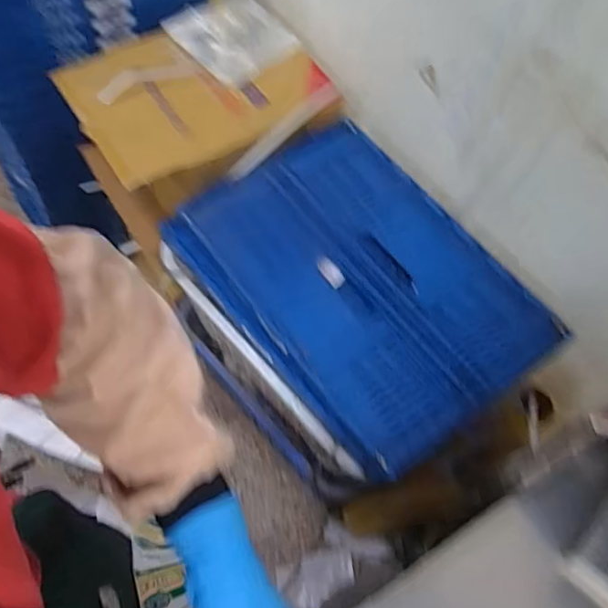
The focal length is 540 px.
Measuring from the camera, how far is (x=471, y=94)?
909mm

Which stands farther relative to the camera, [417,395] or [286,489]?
[286,489]

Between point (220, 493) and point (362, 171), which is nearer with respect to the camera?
point (220, 493)

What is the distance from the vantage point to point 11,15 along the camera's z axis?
1.004 m

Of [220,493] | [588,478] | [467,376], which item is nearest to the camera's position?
[220,493]

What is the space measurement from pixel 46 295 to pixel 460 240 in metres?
0.799

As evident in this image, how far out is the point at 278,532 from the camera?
4.216 ft

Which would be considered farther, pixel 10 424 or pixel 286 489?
pixel 286 489

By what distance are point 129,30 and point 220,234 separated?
53.0 centimetres

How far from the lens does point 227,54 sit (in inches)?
44.67

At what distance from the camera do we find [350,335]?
0.882 meters

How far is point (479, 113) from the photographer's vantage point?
899 mm

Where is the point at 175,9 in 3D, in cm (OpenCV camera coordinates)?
(-27.1, -61.8, 117.1)

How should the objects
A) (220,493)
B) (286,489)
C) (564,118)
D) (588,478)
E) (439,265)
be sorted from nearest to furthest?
(220,493) < (588,478) < (564,118) < (439,265) < (286,489)

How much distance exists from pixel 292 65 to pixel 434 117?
0.314 metres

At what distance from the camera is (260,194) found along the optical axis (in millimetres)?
1019

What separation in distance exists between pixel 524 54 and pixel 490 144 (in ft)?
0.465

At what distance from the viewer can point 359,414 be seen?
0.810 metres

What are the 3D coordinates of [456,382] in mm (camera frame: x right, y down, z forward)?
(238, 124, 853)

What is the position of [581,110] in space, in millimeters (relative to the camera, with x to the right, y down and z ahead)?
(372, -257, 759)

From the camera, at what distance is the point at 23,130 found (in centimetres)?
115.9

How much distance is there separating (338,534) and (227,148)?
90.2cm

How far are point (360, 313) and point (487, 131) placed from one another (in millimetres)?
352
